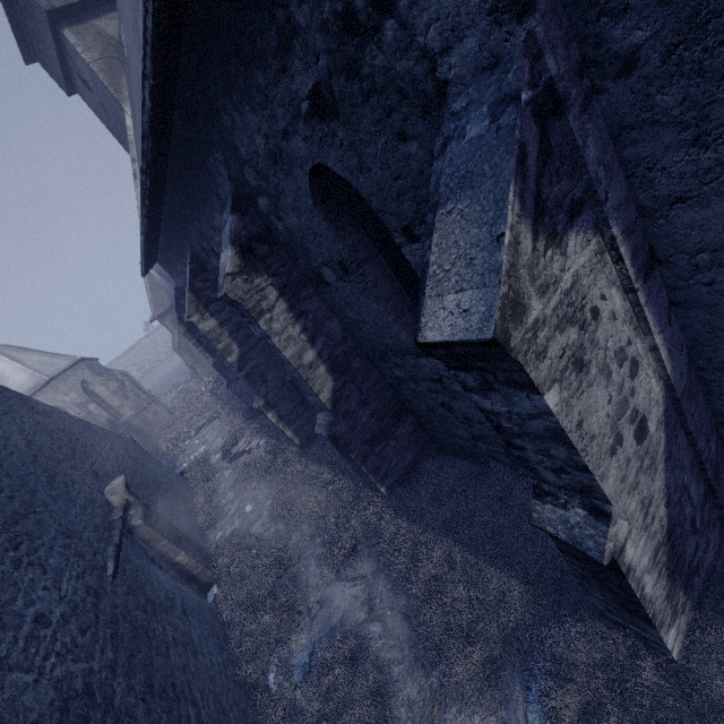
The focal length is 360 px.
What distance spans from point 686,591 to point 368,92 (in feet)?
16.3

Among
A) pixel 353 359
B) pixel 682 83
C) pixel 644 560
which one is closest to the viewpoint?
pixel 682 83

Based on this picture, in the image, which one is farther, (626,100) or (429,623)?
(429,623)

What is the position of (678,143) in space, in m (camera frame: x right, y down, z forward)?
(1.87, -1.30, 2.14)

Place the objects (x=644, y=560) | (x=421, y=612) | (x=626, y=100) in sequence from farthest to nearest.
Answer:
(x=421, y=612), (x=644, y=560), (x=626, y=100)

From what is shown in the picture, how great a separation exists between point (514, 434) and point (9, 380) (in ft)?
102

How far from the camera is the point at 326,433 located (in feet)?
20.3

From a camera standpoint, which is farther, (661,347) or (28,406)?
(28,406)

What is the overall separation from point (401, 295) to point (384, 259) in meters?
0.59

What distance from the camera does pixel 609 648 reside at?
3.41 metres

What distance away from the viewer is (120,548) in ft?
21.4

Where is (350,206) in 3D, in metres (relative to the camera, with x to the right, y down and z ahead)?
(-0.15, -1.90, 4.43)

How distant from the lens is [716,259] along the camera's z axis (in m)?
2.42

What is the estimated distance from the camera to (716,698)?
287 cm

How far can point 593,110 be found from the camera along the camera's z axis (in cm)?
223

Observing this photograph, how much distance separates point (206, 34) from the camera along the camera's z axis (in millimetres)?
3510

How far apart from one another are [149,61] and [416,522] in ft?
22.7

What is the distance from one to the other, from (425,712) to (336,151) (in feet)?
20.4

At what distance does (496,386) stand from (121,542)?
760 centimetres

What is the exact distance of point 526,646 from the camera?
3904 millimetres

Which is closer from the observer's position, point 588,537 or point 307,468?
point 588,537

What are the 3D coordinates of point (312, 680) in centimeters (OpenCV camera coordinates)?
(-72, 469, 533)

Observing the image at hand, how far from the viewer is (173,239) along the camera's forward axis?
30.5ft
